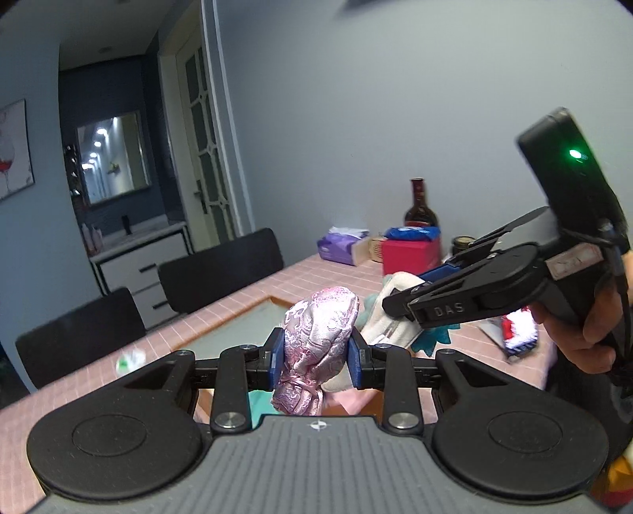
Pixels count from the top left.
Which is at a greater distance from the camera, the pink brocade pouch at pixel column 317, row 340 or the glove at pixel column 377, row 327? The glove, by depth.
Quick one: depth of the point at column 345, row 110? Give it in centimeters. Estimated at 81.1 centimeters.
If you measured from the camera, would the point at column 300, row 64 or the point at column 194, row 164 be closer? That would be the point at column 300, row 64.
